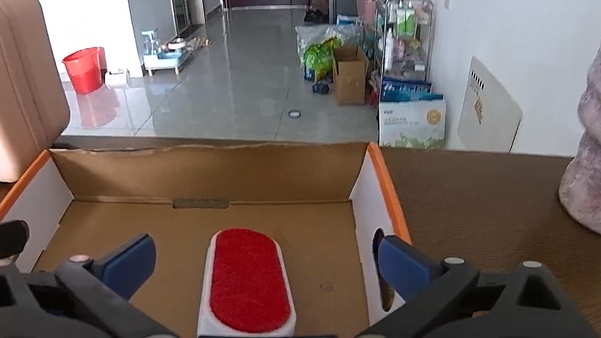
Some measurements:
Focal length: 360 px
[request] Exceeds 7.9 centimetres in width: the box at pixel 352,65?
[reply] Yes
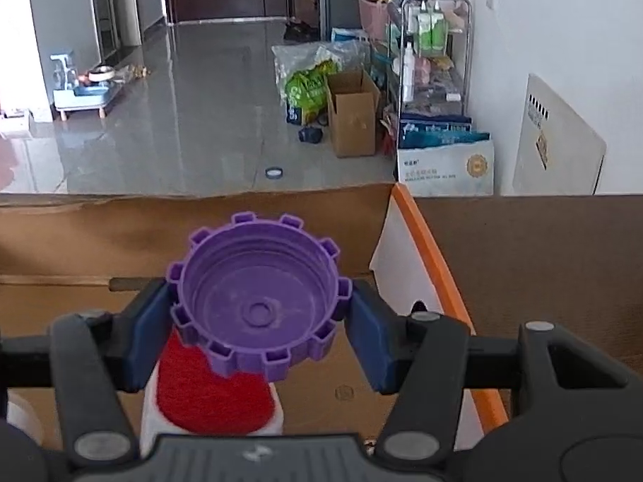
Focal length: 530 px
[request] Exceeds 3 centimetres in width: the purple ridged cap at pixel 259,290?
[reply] Yes
